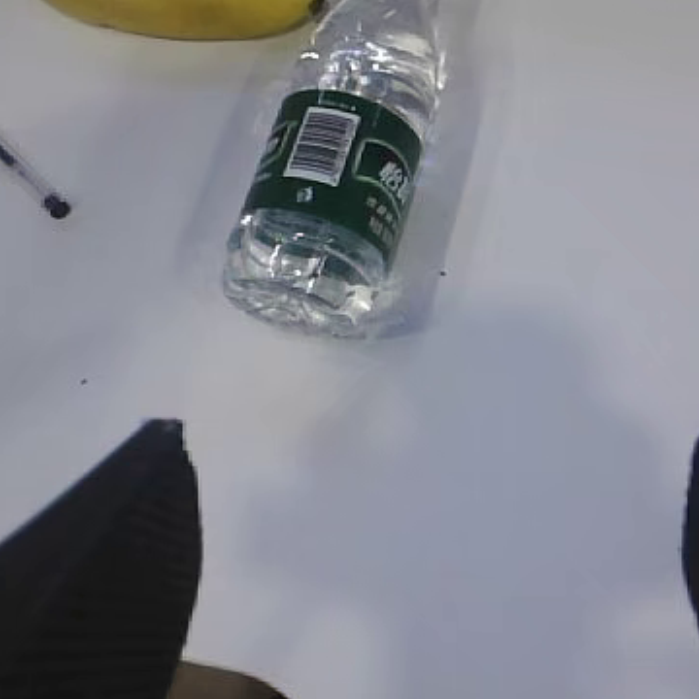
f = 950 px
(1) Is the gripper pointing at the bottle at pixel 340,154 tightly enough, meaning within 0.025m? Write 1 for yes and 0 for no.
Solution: 0
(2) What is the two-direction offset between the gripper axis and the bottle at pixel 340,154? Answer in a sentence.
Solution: In the gripper's own frame, pointing the fingers straight at the bottle at pixel 340,154 calls for a shift of 3.1cm left and 4.4cm down.
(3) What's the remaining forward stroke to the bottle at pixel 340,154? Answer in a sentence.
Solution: In the pointing direction, the distance still to close between the jaws and the bottle at pixel 340,154 is 23.9cm.
